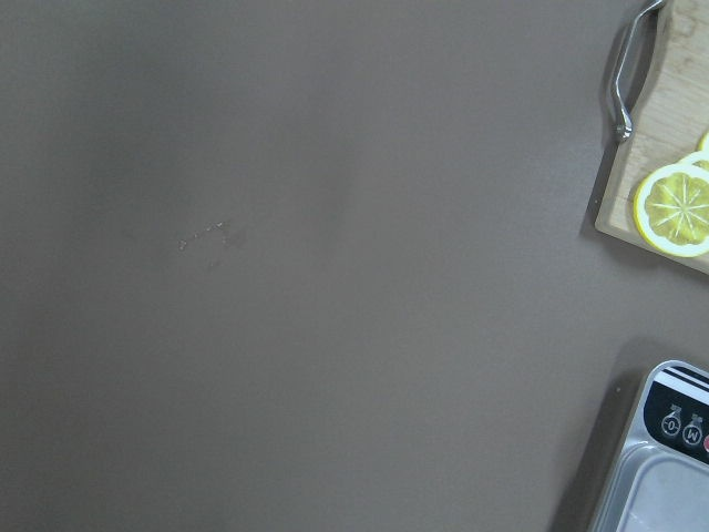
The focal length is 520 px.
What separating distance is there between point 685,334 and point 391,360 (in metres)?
0.194

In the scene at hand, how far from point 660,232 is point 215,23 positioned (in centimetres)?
30.6

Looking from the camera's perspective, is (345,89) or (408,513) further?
(345,89)

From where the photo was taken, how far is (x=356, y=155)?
1.071 feet

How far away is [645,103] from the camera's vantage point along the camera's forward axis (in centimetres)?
33.1

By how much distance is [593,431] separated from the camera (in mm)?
324

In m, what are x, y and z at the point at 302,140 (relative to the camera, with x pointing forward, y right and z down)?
(0.324, -0.033, -0.081)

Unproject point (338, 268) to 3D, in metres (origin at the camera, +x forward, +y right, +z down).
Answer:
(0.319, -0.010, 0.000)

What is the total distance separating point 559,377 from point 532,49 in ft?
0.708

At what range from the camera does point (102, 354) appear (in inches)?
11.90

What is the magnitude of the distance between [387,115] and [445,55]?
5.7 centimetres

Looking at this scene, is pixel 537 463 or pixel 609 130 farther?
pixel 609 130

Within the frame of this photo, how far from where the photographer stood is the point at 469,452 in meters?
0.316

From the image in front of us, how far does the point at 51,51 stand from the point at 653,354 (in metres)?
0.424

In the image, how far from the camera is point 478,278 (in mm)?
326

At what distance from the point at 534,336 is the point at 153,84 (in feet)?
0.936

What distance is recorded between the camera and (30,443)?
0.294 metres

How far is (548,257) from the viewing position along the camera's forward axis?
331mm

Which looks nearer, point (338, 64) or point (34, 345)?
point (34, 345)

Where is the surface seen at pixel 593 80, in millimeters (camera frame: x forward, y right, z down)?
(345, 160, -127)

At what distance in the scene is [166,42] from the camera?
0.322m
